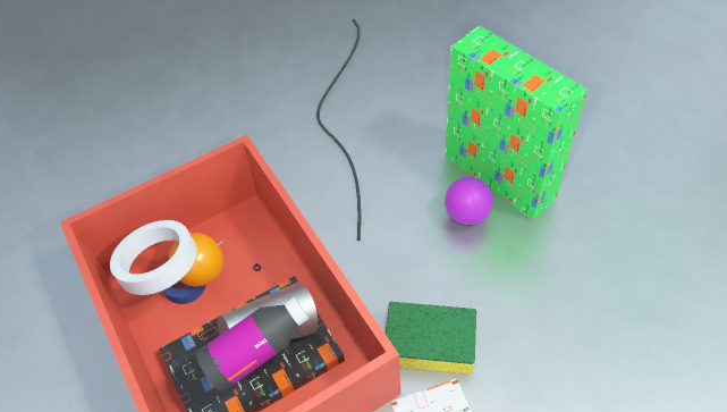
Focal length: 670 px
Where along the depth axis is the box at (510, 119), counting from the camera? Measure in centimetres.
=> 84.8cm
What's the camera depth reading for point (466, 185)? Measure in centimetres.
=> 91.0cm
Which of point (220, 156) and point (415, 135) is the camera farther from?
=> Point (415, 135)
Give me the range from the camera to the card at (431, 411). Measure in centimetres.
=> 80.1cm
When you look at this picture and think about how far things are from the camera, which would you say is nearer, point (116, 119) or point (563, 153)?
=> Point (563, 153)
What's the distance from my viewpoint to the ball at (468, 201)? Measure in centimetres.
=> 90.3cm
